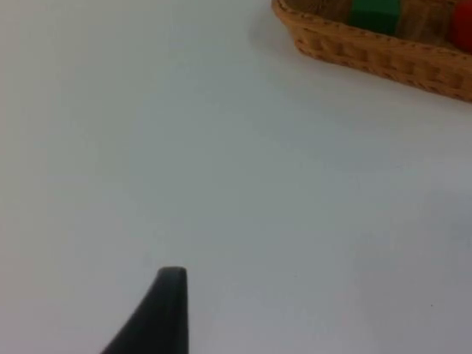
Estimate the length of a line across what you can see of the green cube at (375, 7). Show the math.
Actual span ≈ 4.7 cm
Opposite edges: (352, 4), (399, 12)
Span in pixels = √((399 − 352)² + (12 − 4)²) = 48 px
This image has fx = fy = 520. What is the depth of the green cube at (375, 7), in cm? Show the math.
Depth = focal length × actual span / span in pixels = 520 × 4.7 / 48 = 50.9 cm
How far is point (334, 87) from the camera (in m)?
0.565
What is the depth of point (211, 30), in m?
0.638
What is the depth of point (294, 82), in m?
0.572
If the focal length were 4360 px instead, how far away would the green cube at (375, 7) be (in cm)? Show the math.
Depth = focal length × actual span / span in pixels = 4360 × 4.7 / 48 = 426.9 cm
